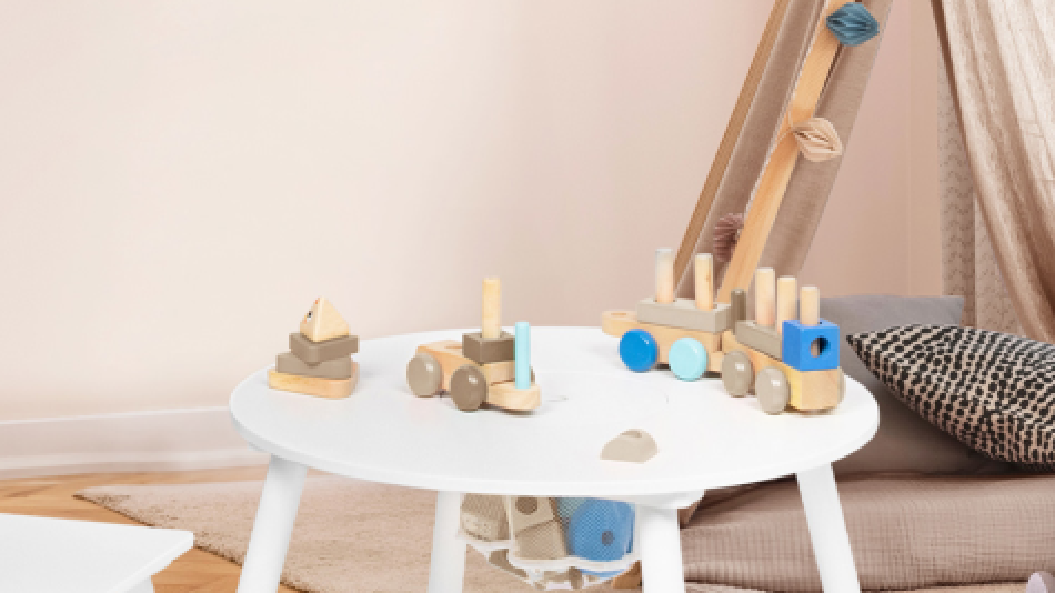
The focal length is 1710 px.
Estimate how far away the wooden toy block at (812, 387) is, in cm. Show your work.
Opposite edges: (788, 386), (844, 386)
Actual size ≈ 5.1 cm
Size in pixels = 844 − 788 = 56 px
Depth = focal length × actual size / size in pixels = 1710 × 5.1 / 56 = 155.7 cm
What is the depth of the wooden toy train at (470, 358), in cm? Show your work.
Opposite edges: (407, 382), (538, 383)
Actual size ≈ 12.1 cm
Size in pixels = √((538 − 407)² + (383 − 382)²) = 131 px
Depth = focal length × actual size / size in pixels = 1710 × 12.1 / 131 = 157.9 cm
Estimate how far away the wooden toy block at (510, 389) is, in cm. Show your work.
Opposite edges: (487, 391), (540, 391)
Actual size ≈ 4.9 cm
Size in pixels = 540 − 487 = 53 px
Depth = focal length × actual size / size in pixels = 1710 × 4.9 / 53 = 158.1 cm
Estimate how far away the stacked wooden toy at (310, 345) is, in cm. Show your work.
Opposite edges: (318, 298), (318, 396)
Actual size ≈ 9.5 cm
Size in pixels = 396 − 298 = 98 px
Depth = focal length × actual size / size in pixels = 1710 × 9.5 / 98 = 165.8 cm
